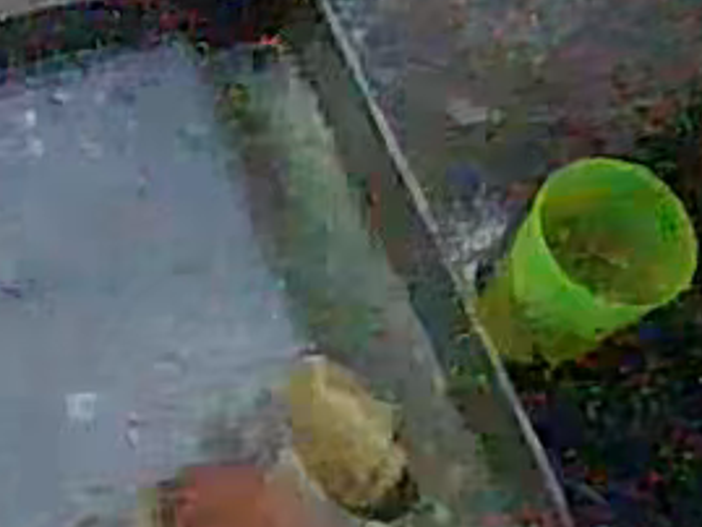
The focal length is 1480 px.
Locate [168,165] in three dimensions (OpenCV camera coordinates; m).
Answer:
(-0.096, -0.051, 0.777)

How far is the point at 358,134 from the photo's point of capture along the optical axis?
0.790 meters

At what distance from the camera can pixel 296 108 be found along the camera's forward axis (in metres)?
0.793

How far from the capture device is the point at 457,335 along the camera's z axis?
2.451 ft

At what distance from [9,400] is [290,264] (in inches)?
6.26

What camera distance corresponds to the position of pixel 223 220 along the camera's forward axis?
30.29 inches

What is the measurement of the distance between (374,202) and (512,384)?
127 mm

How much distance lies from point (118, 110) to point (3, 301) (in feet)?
0.409

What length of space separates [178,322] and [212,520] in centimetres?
10.1

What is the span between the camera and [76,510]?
70.0cm

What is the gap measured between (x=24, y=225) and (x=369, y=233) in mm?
177

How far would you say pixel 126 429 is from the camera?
720 millimetres

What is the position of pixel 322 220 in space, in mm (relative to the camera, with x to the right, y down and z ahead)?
(-15, -22, 773)

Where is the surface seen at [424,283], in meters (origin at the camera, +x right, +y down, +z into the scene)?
(0.036, 0.009, 0.763)

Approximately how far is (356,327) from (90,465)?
0.149 m

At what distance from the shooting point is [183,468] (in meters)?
0.716

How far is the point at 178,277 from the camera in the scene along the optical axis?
0.755 meters

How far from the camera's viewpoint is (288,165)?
0.783 m
